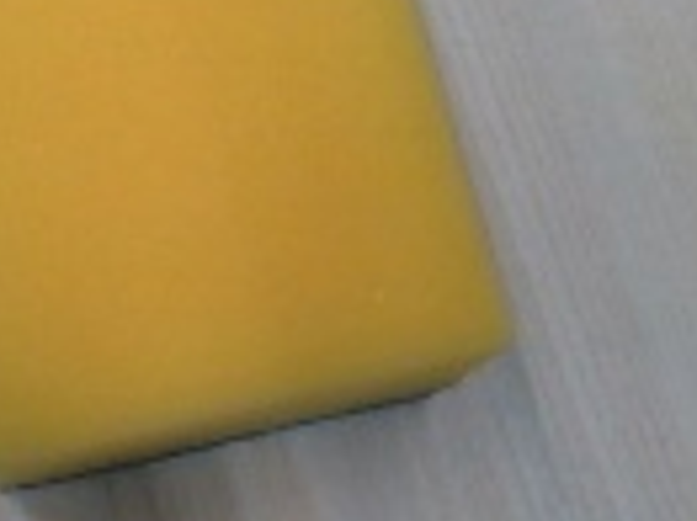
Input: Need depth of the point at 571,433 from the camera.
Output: 7.2 inches, roughly.
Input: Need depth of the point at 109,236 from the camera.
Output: 5.5 inches, roughly.
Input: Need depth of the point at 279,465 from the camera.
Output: 6.8 inches, roughly.
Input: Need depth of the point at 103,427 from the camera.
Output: 5.4 inches, roughly.
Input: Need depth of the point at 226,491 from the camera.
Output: 6.7 inches, roughly.
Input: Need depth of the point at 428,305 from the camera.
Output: 5.8 inches, roughly.
